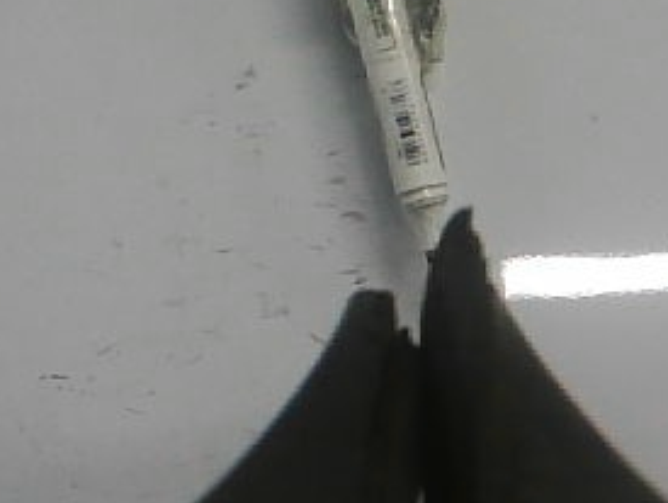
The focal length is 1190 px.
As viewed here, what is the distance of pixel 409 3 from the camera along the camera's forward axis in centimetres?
33.2

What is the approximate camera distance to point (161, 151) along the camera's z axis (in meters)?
0.349

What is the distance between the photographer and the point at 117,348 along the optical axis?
0.345 m

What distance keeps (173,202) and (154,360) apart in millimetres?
44

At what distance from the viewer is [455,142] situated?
34.4cm

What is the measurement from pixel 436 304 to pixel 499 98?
9.24 inches

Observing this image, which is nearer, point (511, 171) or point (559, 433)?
point (559, 433)

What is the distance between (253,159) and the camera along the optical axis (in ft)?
1.138

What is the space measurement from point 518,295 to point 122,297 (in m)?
0.111

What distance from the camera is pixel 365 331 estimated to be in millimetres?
112

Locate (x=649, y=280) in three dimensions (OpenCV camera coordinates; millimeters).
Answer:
(89, 8, 336)

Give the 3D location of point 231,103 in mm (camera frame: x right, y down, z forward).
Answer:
(-30, -43, 349)

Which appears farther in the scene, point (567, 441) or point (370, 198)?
point (370, 198)

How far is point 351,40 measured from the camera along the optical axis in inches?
13.31

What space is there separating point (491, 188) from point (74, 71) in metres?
0.126

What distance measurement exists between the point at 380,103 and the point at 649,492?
247 mm

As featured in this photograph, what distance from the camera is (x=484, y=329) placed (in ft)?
0.349

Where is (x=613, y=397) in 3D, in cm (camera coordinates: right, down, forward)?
(7.7, 4.0, 33.4)

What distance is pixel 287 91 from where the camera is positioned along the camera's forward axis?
0.348m
